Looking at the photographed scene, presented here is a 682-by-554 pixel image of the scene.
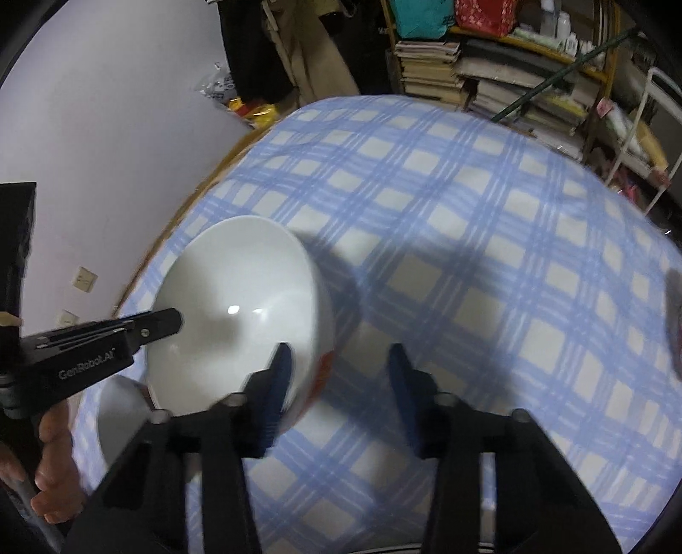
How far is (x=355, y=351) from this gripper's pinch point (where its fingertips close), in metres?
0.04

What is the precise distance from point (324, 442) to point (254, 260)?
128mm

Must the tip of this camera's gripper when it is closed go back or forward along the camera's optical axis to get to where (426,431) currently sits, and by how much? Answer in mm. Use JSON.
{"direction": "back", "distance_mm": 63}

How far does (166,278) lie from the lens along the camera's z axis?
159 millimetres

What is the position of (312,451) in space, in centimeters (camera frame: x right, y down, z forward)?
(-1.8, 10.8, 14.3)

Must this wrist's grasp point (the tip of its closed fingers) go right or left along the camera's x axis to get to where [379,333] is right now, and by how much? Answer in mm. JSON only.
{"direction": "right", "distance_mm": 24}

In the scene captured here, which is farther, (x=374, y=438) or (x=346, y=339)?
(x=346, y=339)

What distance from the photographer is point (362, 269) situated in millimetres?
184

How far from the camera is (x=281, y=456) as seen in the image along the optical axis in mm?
146

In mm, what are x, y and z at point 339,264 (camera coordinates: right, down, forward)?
(0, -13, 190)

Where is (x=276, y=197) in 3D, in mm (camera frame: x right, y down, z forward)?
(-60, -80, 237)

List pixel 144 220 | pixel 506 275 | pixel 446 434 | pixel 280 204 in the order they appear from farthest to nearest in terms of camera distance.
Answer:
pixel 144 220 > pixel 280 204 > pixel 506 275 > pixel 446 434

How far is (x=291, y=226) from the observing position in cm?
21.6

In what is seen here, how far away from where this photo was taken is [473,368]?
13.8cm

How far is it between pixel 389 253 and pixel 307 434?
135 millimetres

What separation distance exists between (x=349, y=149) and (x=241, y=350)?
21.2 cm

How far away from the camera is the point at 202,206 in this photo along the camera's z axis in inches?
11.50

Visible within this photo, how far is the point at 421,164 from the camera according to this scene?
214mm

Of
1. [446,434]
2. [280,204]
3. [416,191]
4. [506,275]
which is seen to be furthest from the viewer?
[280,204]

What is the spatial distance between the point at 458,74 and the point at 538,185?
2.281ft

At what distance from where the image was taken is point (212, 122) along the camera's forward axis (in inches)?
32.20

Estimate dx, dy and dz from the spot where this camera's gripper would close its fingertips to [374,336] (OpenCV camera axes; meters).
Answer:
(0.021, -0.002, 0.034)

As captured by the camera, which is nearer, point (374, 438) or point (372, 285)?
point (374, 438)

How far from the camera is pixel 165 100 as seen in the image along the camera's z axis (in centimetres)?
61.2

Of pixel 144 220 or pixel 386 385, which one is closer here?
pixel 386 385

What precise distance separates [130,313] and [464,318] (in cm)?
36.2

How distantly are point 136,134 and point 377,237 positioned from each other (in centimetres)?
98.1
